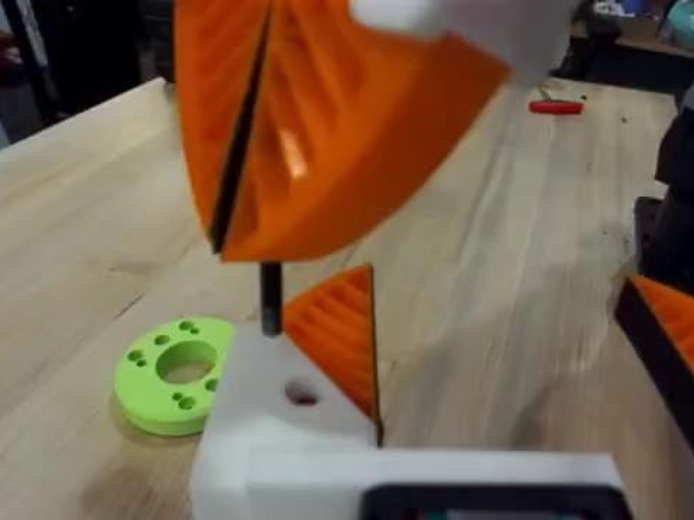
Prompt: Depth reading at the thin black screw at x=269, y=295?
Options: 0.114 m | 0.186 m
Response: 0.114 m

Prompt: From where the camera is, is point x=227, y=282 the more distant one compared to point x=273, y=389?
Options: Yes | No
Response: Yes

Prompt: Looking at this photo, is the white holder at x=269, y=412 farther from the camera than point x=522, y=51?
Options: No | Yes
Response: Yes

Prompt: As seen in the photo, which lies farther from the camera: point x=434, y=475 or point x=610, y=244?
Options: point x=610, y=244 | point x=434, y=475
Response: point x=610, y=244

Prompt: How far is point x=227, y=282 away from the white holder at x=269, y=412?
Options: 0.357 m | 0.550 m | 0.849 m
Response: 0.357 m

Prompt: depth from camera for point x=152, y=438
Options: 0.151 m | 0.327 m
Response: 0.327 m

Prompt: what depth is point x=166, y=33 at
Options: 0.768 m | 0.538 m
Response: 0.768 m

